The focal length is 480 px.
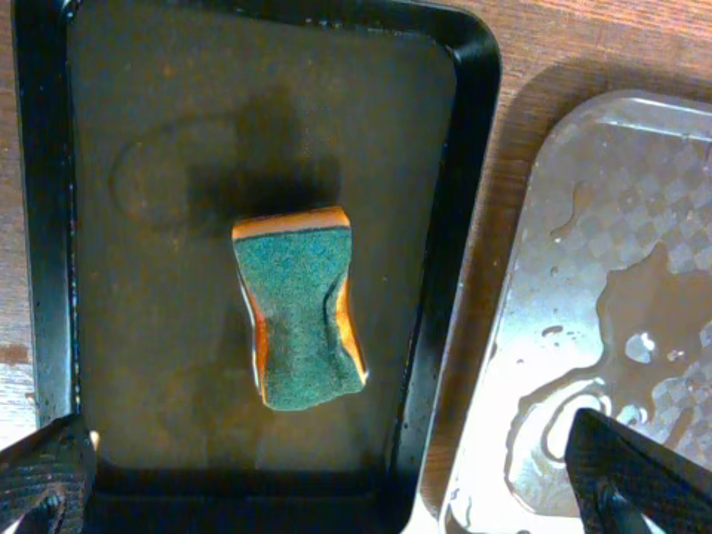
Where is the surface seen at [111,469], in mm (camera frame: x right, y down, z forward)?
(-139, 115, 266)

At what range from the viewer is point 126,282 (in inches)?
9.40

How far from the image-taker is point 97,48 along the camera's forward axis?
0.682 feet

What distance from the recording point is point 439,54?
0.775ft

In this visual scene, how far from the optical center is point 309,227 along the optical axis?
0.217 m

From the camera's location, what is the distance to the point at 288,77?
8.91 inches

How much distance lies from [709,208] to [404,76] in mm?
200

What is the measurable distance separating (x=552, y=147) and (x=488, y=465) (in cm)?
19.9

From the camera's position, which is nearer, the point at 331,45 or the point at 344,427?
the point at 331,45

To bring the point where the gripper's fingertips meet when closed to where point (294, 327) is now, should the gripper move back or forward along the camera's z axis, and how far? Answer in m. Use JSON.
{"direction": "forward", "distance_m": 0.134}

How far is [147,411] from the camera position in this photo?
0.260m

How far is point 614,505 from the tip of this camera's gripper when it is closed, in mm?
52

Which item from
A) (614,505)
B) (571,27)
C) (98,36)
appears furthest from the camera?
(571,27)

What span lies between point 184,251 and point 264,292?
0.052 m

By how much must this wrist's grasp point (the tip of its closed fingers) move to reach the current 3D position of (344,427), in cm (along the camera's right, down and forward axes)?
(-0.2, 6.2, 19.1)

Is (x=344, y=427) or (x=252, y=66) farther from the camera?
(x=344, y=427)

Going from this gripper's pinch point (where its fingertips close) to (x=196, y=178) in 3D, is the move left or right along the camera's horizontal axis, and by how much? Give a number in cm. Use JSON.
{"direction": "left", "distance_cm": 7.2}

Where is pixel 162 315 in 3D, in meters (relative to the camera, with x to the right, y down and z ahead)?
(-0.101, 0.025, 0.247)

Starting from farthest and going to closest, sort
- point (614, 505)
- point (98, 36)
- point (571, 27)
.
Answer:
point (571, 27), point (98, 36), point (614, 505)

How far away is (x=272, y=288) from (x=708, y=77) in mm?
259

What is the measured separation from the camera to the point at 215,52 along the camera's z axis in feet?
0.714

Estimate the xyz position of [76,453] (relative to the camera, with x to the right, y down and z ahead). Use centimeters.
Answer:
(-5.2, 3.5, 8.7)

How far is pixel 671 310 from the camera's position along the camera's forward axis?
1.002 feet

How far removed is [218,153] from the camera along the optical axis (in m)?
0.230

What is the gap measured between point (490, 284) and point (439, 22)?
13.9 cm

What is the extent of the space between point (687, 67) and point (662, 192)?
66 millimetres
